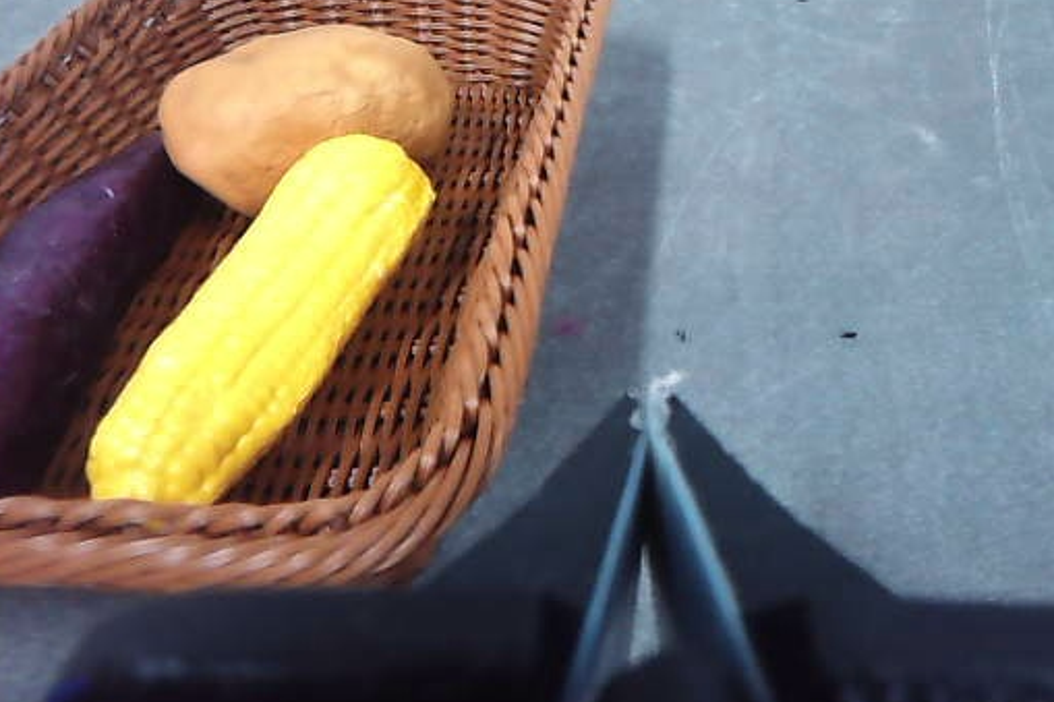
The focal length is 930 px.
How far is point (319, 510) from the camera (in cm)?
17.0
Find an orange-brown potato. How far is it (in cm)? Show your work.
Location: (303, 112)
Edges: (167, 151), (443, 69)
Size in the image = sqrt((443 - 167)**2 + (151 - 69)**2) = 288 px
Physical size ~ 8.9 cm
Distance = focal length * physical size / size in the image = 930 * 8.9 / 288 = 28.7 cm
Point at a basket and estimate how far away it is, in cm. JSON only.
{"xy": [510, 257], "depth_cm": 22.8}
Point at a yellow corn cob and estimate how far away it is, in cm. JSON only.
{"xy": [272, 309], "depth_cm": 23.4}
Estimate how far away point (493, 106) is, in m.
0.384
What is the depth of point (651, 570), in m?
0.118
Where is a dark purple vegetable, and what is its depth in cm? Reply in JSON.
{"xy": [54, 299], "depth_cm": 24.2}
